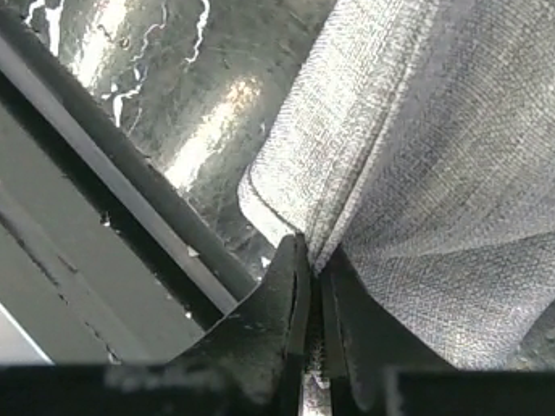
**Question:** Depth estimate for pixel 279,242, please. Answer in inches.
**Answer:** Approximately 5.7in

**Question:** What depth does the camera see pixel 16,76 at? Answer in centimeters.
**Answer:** Approximately 25.6cm

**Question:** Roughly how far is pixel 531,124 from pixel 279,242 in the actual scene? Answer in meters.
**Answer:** Approximately 0.060m

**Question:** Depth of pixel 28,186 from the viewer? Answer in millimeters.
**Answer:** Approximately 276mm

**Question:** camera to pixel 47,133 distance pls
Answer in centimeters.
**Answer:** Approximately 26.0cm

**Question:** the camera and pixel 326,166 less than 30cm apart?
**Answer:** Yes

